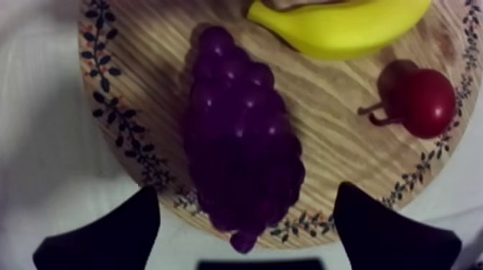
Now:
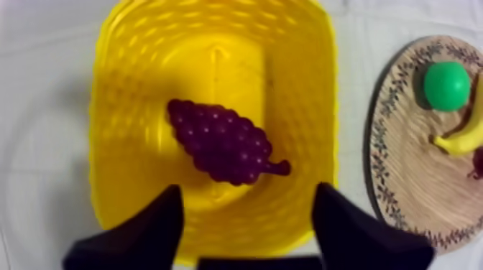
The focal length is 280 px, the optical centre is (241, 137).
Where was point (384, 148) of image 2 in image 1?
[109, 19]
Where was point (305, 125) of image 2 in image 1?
out of view
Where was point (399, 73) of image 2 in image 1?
out of view
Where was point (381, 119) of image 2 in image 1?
out of view
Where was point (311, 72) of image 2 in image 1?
out of view
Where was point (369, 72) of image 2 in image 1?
out of view
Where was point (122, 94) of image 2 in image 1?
out of view
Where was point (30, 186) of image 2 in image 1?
out of view
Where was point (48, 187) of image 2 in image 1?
out of view
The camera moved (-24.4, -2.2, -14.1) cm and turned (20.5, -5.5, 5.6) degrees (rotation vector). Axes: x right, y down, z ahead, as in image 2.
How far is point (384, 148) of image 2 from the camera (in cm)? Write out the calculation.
In image 1: (109, 19)
Lens distortion: too large to triangulate
Depth by eye ≈ 30.8 cm
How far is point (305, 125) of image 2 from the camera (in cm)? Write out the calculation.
In image 1: out of view, so can't triangulate
Depth by eye ≈ 24.8 cm
